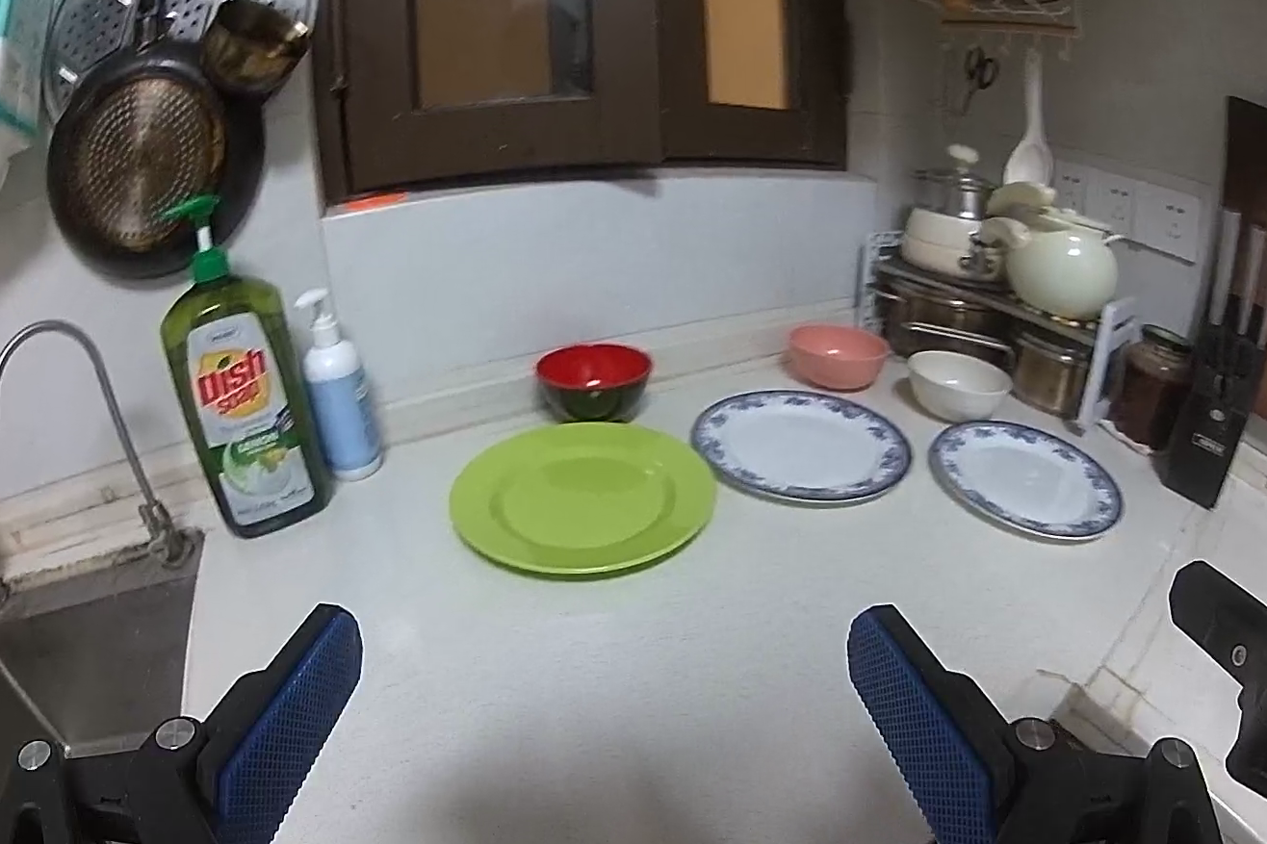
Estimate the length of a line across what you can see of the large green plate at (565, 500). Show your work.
True size: about 21.6 cm
Edge pixels: (451, 499), (714, 499)
Size in pixels = 714 - 451 = 263 px
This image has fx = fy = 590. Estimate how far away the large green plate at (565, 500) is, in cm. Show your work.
Distance = focal length * true size / size in pixels = 590 * 21.6 / 263 = 48.5 cm
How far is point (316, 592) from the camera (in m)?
0.403
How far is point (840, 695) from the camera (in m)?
0.306
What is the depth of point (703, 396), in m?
0.678
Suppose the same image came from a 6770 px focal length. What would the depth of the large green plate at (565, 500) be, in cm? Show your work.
Distance = focal length * true size / size in pixels = 6770 * 21.6 / 263 = 556.0 cm
